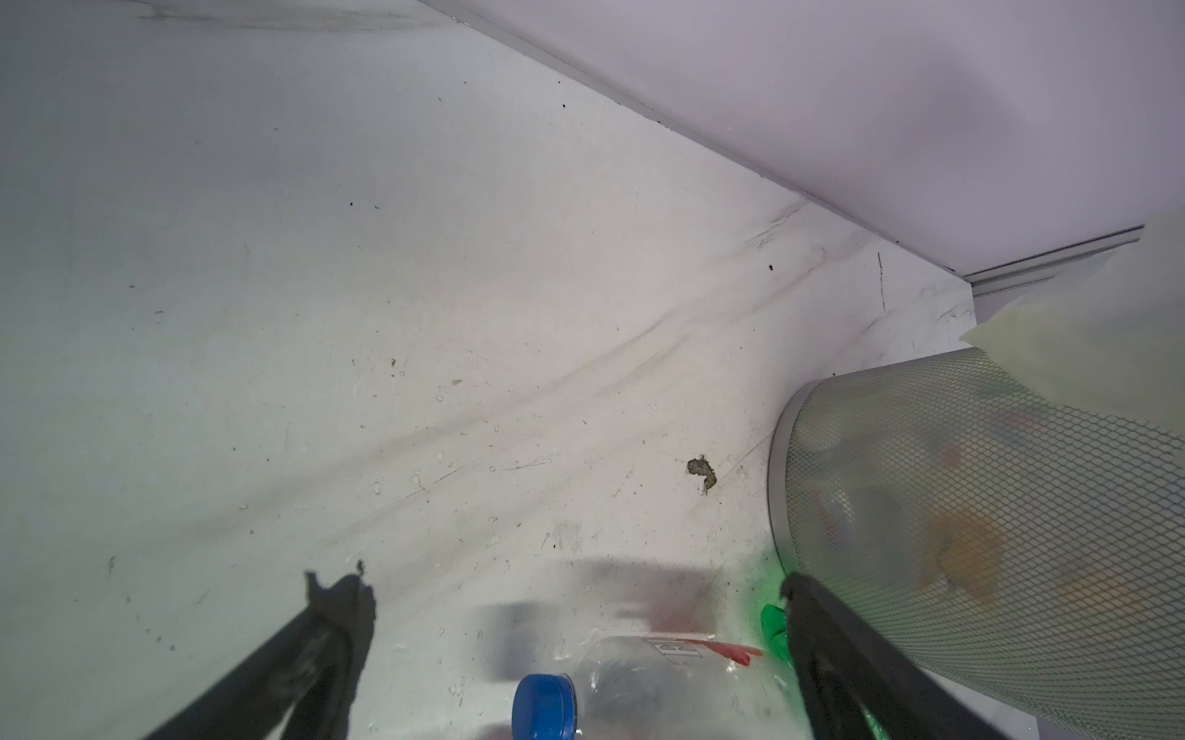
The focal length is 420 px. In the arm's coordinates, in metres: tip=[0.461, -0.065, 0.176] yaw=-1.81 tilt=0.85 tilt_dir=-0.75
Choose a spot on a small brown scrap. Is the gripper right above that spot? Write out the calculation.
Small brown scrap: at (702, 470)
Spot straight below the gripper: (447, 528)
Error right in the image ≈ 0.188 m
Error up in the image ≈ 0.028 m
Image right, in the arm's axes = (cos(yaw), sin(yaw)) = (cos(-1.81), sin(-1.81)) = (-0.237, -0.972)
Image up, in the arm's axes = (-sin(yaw), cos(yaw)) = (0.972, -0.237)
Move = error right · image right + error up · image up = 0.188 · (-0.237, -0.972) + 0.028 · (0.972, -0.237) = (-0.017, -0.189) m
Goal = tip + move = (0.461, -0.065) + (-0.017, -0.189) = (0.444, -0.254) m
Distance to move = √((-0.017)² + (-0.189)²) = 0.190 m
Lined up (within 0.02 m)? 0.190 ≥ 0.02, so no
